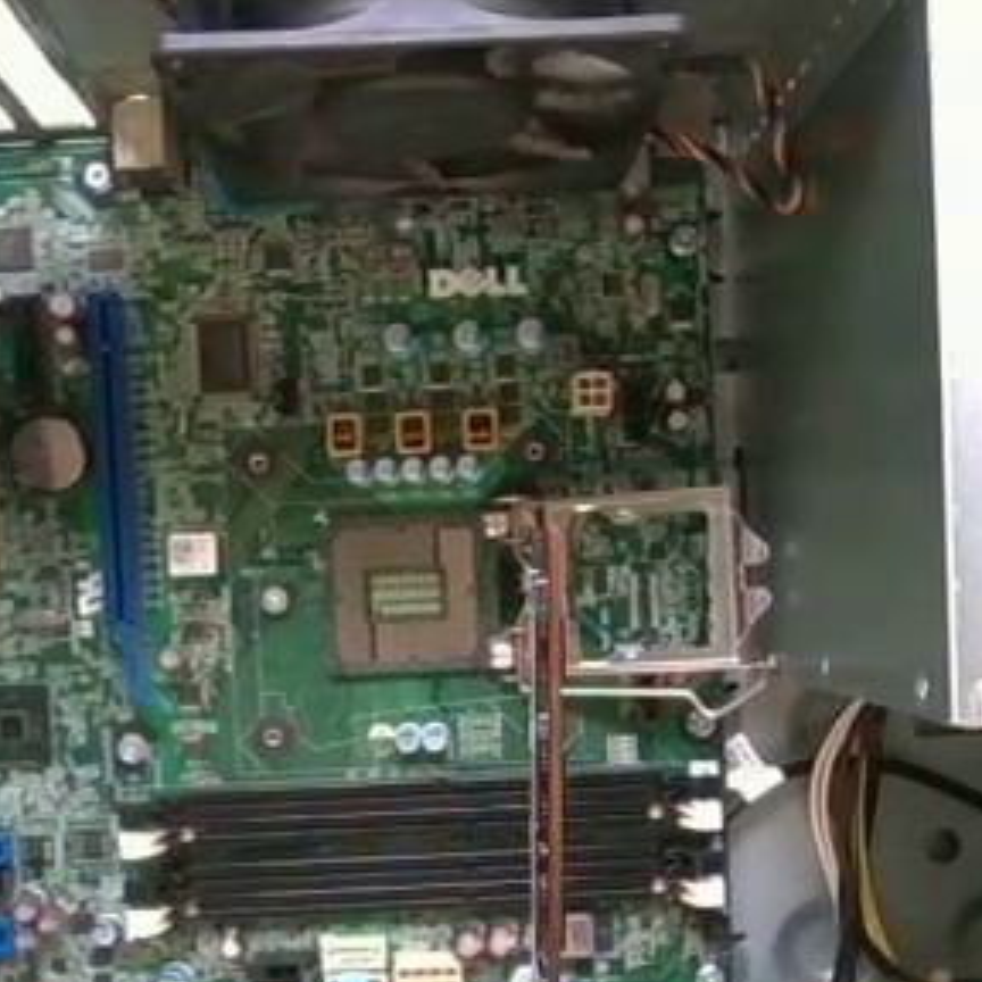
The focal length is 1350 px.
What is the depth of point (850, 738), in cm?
36.7
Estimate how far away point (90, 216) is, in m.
0.365
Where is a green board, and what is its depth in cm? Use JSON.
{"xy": [349, 376], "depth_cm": 36.8}
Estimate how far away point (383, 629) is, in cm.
37.0
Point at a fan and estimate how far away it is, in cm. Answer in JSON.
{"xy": [387, 46], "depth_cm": 22.7}
